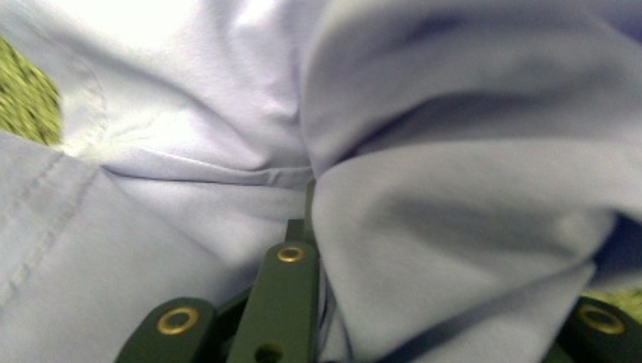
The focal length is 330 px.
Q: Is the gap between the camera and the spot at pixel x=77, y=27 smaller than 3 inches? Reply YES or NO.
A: NO.
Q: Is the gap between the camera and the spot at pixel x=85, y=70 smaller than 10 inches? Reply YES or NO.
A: YES.
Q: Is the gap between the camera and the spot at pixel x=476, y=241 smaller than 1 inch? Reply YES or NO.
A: NO.
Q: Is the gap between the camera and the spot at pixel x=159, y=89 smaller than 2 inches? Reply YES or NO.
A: NO.
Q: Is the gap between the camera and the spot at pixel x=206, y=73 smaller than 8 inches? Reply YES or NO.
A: YES.
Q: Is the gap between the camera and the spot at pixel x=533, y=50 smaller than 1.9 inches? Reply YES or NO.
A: NO.
